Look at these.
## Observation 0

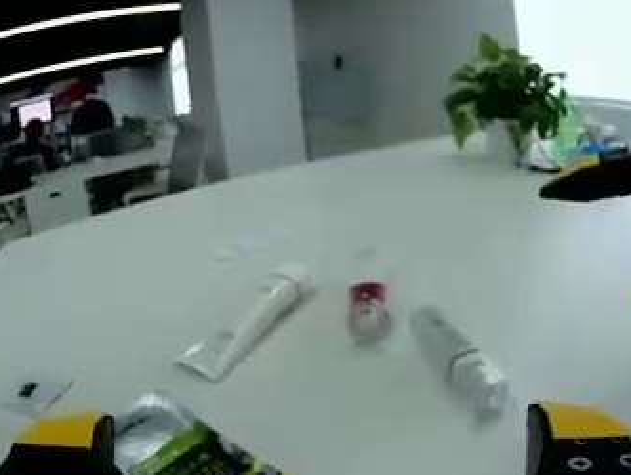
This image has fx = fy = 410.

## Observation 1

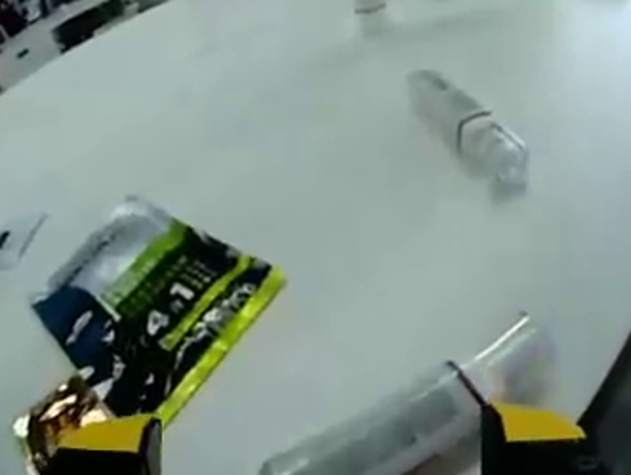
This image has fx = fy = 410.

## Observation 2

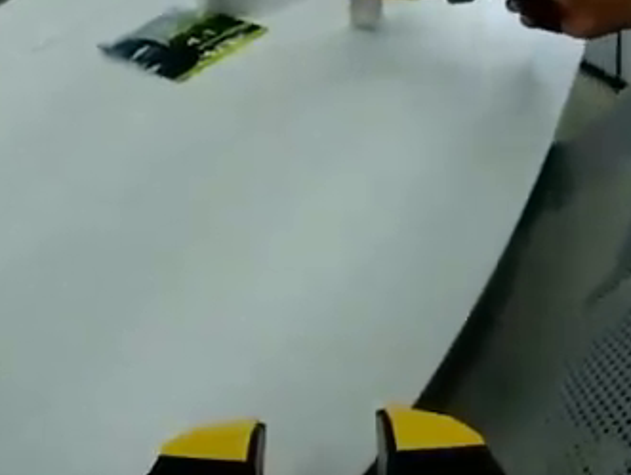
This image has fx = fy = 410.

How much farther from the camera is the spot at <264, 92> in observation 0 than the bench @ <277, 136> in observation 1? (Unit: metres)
2.6

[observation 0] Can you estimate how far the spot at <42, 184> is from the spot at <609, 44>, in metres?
3.4

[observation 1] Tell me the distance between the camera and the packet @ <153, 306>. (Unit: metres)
0.2

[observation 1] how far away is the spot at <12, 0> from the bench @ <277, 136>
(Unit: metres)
4.5

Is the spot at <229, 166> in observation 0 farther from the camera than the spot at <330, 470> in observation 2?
yes

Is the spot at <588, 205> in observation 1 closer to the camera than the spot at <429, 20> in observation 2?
yes

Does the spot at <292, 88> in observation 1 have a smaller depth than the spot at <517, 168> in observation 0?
yes

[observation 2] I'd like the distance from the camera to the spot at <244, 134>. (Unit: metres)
0.3

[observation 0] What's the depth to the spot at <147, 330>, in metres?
0.4

